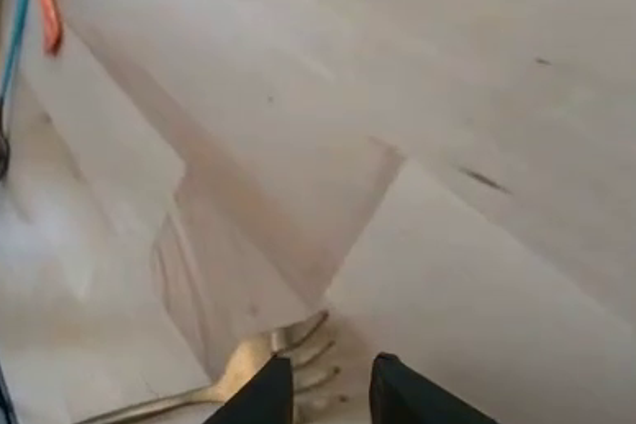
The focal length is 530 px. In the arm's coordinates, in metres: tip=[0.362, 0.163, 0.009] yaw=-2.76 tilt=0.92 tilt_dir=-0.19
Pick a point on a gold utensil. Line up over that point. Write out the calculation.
Gold utensil: at (299, 341)
Going straight down, the gripper lands at: (386, 370)
Error right in the picture ≈ -0.023 m
Error up in the picture ≈ 0.006 m
Picture right, in the arm's axes = (cos(yaw), sin(yaw)) = (cos(-2.76), sin(-2.76)) = (-0.928, -0.372)
Picture up, in the arm's axes = (-sin(yaw), cos(yaw)) = (0.372, -0.928)
Move = error right * picture right + error up * picture up = -0.023 * (-0.928, -0.372) + 0.006 * (0.372, -0.928) = (0.024, 0.003) m
Goal = tip + move = (0.362, 0.163) + (0.024, 0.003) = (0.386, 0.166) m
Distance to move = sqrt(0.024^2 + 0.003^2) = 0.024 m
Lined up before the move (within 0.02 m)? 0.024 >= 0.02, so no
